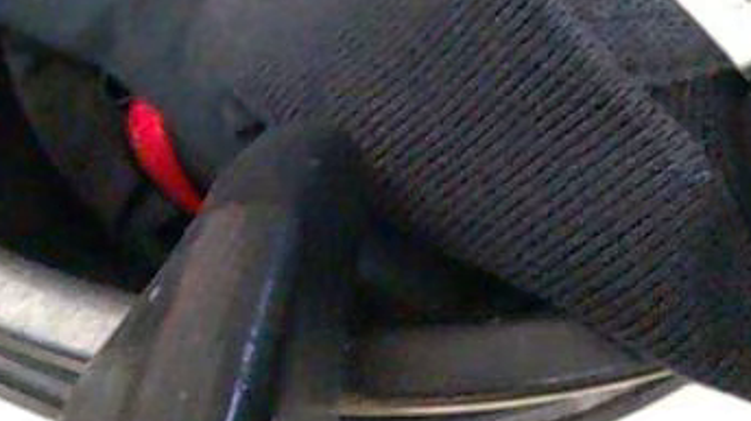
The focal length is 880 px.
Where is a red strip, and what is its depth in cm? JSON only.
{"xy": [149, 138], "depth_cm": 21.9}
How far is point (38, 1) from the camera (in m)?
0.212
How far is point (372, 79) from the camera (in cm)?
11.0
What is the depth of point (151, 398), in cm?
6.0
